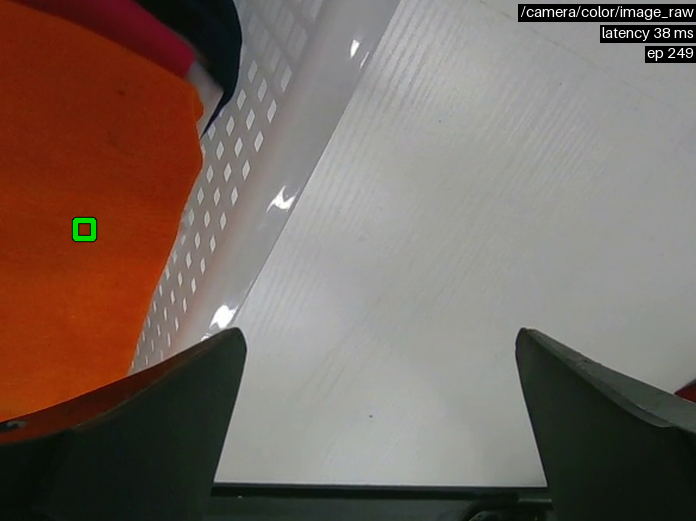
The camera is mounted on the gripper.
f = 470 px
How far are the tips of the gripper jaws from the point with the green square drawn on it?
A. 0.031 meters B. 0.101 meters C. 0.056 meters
B.
